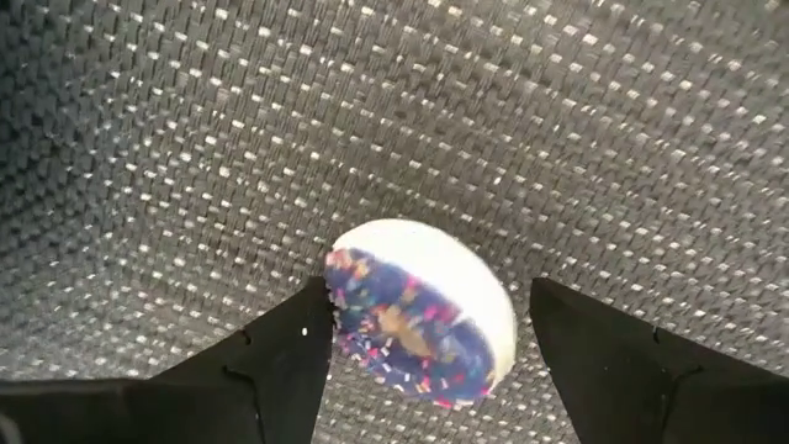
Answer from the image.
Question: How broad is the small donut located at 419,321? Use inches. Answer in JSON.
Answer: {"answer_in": 2.0}

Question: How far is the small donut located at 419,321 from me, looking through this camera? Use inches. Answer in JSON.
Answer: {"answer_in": 3.5}

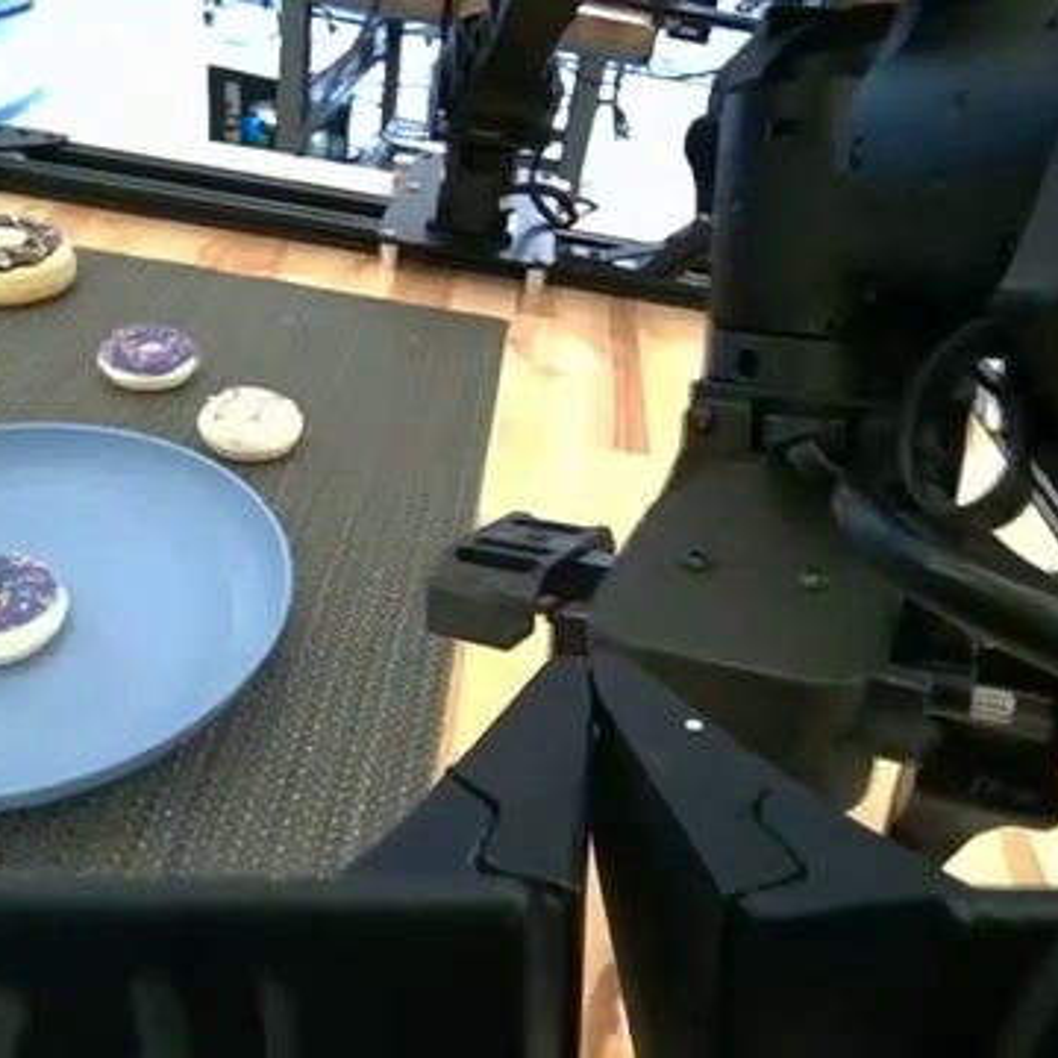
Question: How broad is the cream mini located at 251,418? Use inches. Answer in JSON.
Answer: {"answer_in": 2.1}

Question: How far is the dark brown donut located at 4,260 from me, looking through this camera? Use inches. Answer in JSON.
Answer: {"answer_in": 23.2}

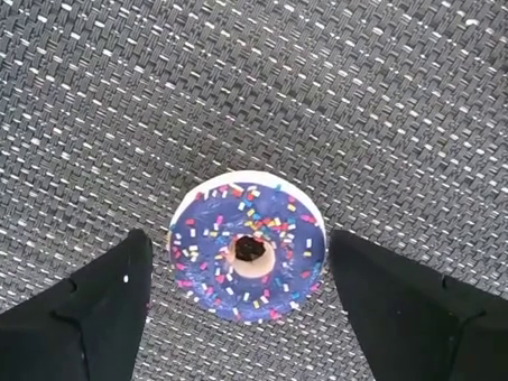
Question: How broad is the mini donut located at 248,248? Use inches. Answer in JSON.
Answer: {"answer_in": 1.8}

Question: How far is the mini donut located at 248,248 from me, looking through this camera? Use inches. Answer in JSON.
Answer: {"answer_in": 4.6}

